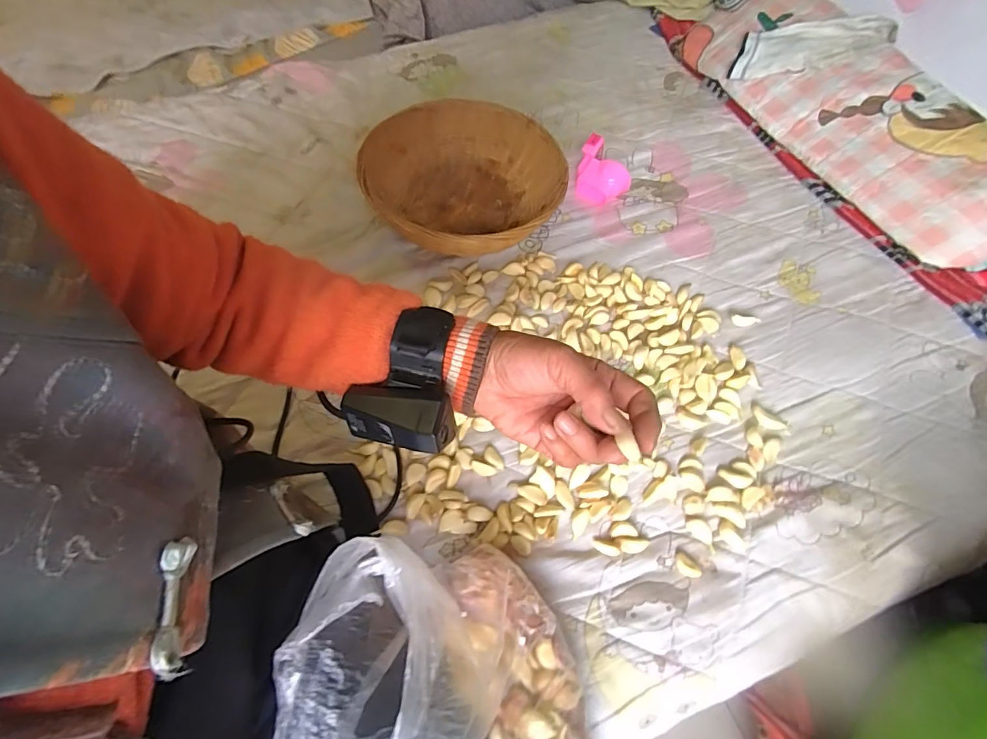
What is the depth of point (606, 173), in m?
0.617
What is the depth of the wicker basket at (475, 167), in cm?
60.9
